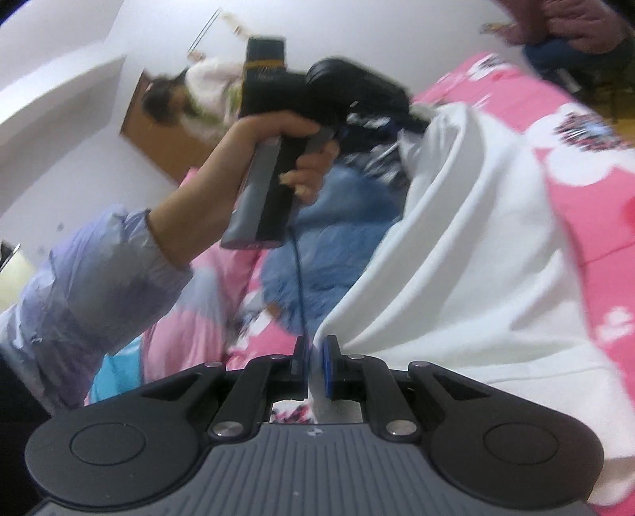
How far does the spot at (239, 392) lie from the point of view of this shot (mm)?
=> 72mm
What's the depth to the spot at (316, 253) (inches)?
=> 20.0in
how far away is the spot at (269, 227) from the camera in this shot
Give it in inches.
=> 7.8in
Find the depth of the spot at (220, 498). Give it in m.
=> 0.037m
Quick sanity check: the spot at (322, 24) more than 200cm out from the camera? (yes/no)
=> no
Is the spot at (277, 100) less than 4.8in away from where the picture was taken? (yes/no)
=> no
